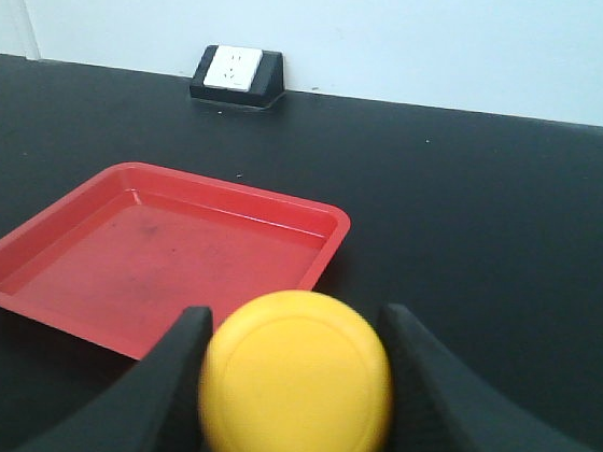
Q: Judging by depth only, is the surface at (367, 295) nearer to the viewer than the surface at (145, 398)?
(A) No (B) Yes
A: A
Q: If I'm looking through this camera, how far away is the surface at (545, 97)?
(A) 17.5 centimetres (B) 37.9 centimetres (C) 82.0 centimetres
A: C
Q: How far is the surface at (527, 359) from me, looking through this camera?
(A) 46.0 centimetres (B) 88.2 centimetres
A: A
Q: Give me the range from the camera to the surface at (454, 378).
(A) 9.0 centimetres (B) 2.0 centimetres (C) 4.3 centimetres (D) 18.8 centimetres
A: A
